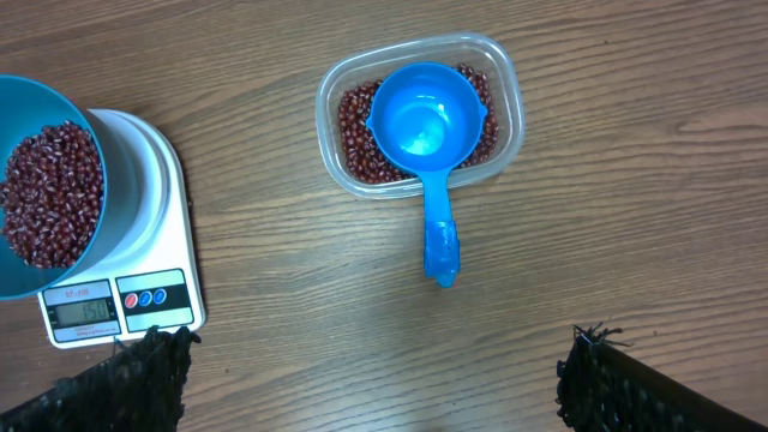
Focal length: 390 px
Operator: L/R offset to the scale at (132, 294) from the tips, in mm? Answer in a sentence.
Robot: I'd say 237 mm left.
Operator: What's the left-right and up-down distance between where the gripper is pointing and the blue scoop at (427, 109), in mm? Answer in a sentence.
Robot: Shift it 39 mm right and 13 mm up.
Operator: How much more must the gripper move forward for its fingers to be level with the blue scoop at (427, 109), in mm? Answer in a sentence.
Robot: The blue scoop at (427, 109) is 275 mm ahead.
Operator: Determine the lateral and vertical displacement of the end effector required to align it with the bowl at (454, 48) in the end effector's frame. Measure in mm. Reply in plain English.
Robot: Needs 56 mm right and 63 mm up to point at the bowl at (454, 48).
Operator: How far does the hand have to reach forward to get level with the scale, in mm? Tell me briefly.
Robot: About 228 mm, forward only.
